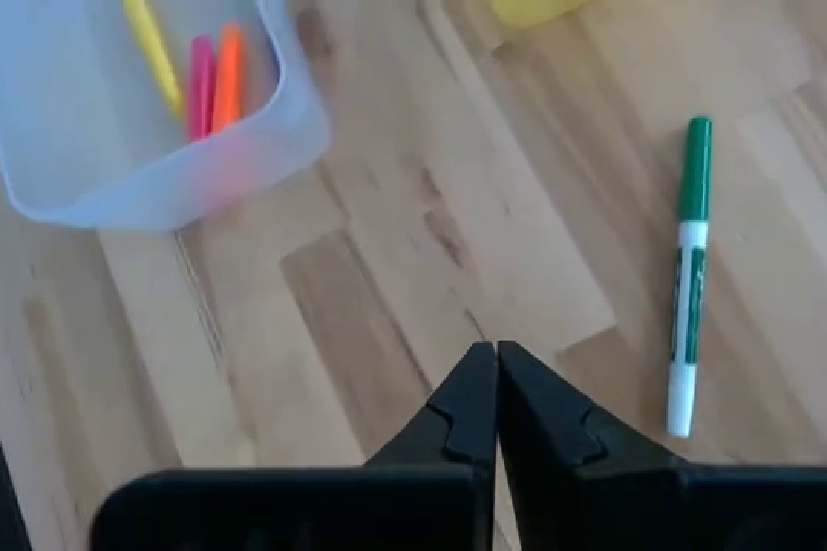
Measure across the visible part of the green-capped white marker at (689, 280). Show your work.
Real span ≈ 13.5 cm
Edge pixels: (681, 437), (699, 119)
Span in the image = √((699 - 681)² + (437 - 119)²) = 319 px
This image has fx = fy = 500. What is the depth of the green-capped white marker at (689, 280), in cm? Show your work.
Distance from the camera = focal length × real span / span in the image = 500 × 13.5 / 319 = 21.2 cm
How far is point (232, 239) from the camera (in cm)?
25.4
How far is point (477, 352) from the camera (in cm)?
9.8
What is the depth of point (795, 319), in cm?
20.8
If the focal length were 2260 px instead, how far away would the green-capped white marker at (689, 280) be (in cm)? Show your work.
Distance from the camera = focal length × real span / span in the image = 2260 × 13.5 / 319 = 95.6 cm
